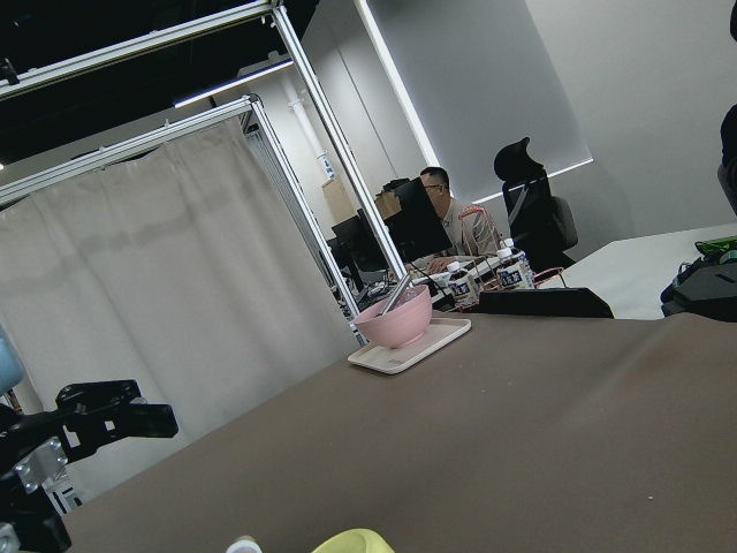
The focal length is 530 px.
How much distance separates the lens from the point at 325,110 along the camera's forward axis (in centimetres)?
141.3

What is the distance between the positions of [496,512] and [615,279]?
0.988m

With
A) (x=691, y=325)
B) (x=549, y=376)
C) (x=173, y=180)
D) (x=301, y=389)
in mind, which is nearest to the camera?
(x=691, y=325)

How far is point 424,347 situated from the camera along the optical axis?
1146 mm

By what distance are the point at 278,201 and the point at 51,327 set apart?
875mm

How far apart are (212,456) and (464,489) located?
2.272 ft

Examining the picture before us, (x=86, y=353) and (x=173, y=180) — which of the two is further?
(x=173, y=180)

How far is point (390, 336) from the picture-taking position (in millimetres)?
1204

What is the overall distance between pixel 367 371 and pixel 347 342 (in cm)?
89.3

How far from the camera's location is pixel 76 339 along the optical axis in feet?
5.747

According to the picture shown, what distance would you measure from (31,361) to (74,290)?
0.828 ft

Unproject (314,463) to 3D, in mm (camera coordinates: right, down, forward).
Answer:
(-85, 292, 824)

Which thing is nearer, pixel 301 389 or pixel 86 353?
pixel 301 389

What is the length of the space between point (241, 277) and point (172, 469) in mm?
906

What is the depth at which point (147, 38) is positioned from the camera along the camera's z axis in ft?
4.340

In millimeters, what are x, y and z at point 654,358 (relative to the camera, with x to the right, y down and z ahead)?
(347, 102, 648)

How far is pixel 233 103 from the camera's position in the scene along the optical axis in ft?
6.591

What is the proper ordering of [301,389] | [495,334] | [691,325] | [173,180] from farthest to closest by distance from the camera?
[173,180], [301,389], [495,334], [691,325]

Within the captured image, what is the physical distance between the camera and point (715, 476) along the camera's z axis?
424mm

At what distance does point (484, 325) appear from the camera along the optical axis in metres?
1.105

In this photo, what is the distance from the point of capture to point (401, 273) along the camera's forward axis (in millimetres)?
1460

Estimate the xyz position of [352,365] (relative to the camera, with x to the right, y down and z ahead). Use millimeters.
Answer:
(-41, 220, 1288)

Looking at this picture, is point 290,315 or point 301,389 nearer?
point 301,389
